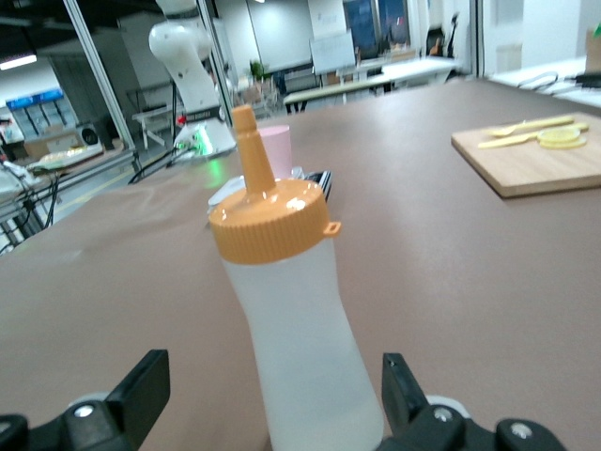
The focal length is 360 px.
Input: How far would my fingertips travel in a straight line to get to the orange cap at 269,221? I need it in mm.
Output: About 67 mm
